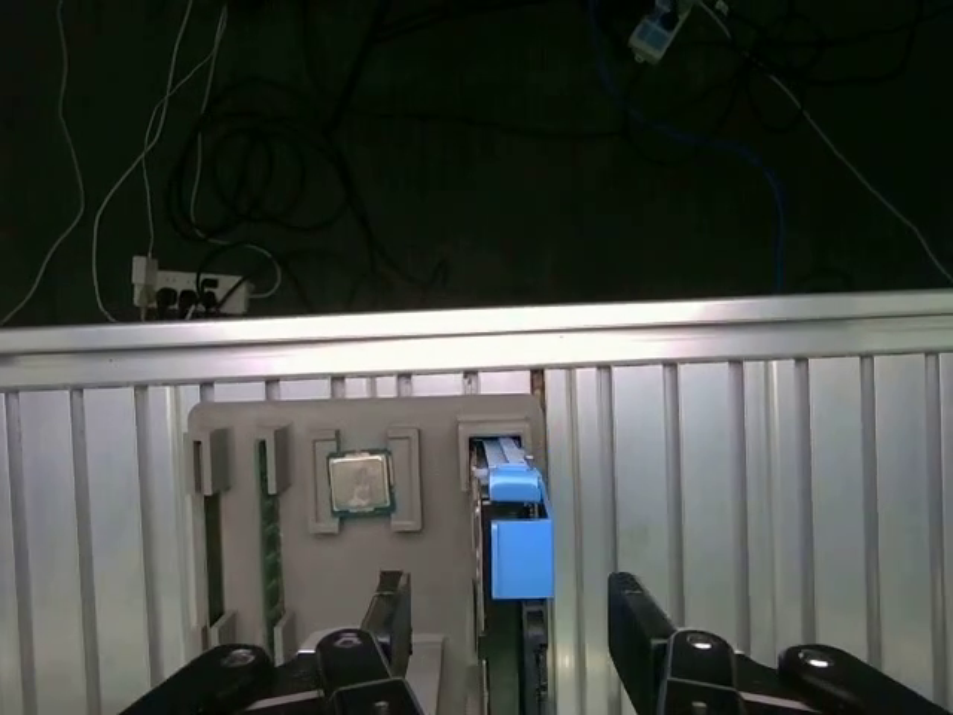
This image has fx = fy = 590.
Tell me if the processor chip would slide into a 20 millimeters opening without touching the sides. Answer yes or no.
no

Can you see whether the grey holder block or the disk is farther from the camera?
the grey holder block

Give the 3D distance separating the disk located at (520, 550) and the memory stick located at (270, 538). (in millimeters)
191 millimeters

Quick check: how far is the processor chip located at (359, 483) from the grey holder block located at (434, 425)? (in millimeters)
53 millimeters

